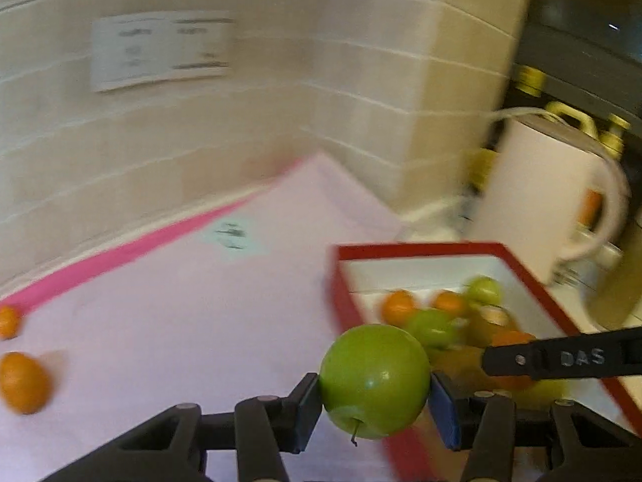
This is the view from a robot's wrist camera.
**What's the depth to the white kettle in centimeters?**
45.4 centimeters

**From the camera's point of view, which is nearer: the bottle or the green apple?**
the green apple

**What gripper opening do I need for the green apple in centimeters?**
4.3 centimeters

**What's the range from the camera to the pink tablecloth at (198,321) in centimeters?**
34.1 centimeters

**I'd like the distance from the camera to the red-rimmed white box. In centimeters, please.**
41.1 centimeters

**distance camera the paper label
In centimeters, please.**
43.6 centimeters

